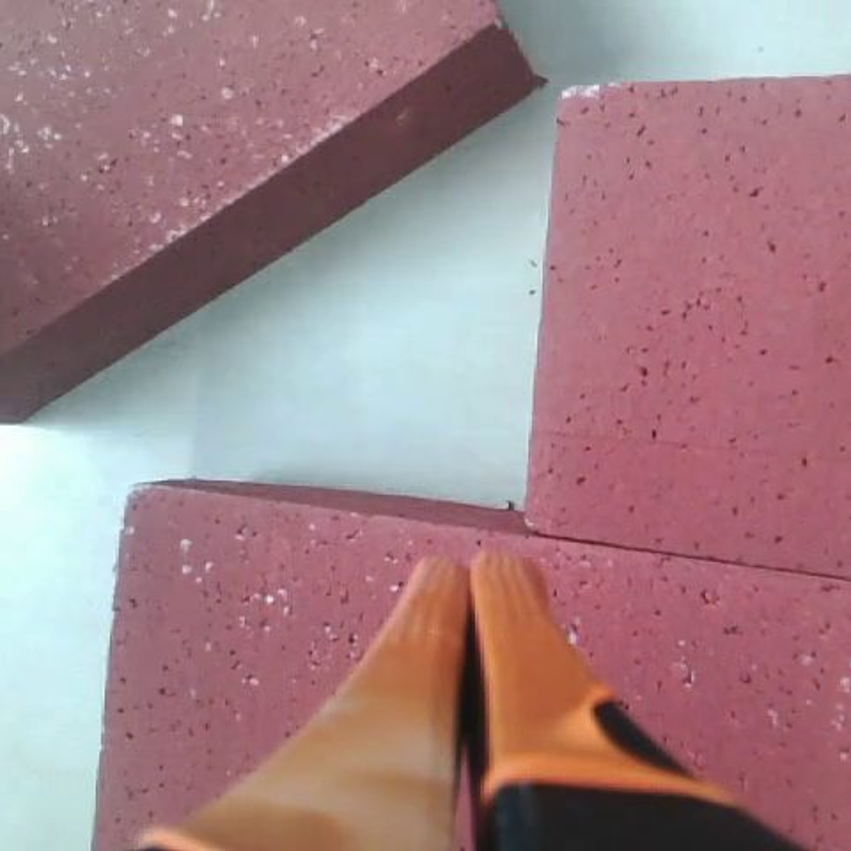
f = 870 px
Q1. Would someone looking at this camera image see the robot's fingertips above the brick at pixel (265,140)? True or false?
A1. false

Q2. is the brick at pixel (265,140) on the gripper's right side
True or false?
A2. false

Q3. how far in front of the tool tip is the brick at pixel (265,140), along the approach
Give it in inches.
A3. 6 in

